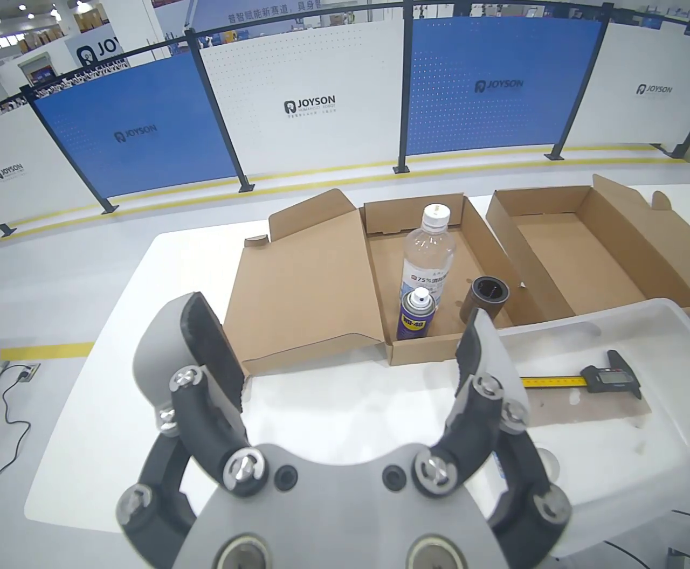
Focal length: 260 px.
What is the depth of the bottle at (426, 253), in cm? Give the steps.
Physical size: about 6.3 cm
Edge pixels: (404, 250), (453, 257)
Apparent size = sqrt((453 - 404)^2 + (257 - 250)^2) = 49 px
Distance = focal length * physical size / apparent size = 260 * 6.3 / 49 = 33.4 cm
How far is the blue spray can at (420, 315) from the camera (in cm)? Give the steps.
Physical size: about 4.1 cm
Edge pixels: (400, 312), (433, 317)
Apparent size = sqrt((433 - 400)^2 + (317 - 312)^2) = 33 px
Distance = focal length * physical size / apparent size = 260 * 4.1 / 33 = 32.3 cm
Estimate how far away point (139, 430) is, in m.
0.35
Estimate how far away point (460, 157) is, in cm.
241.6
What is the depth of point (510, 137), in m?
2.25
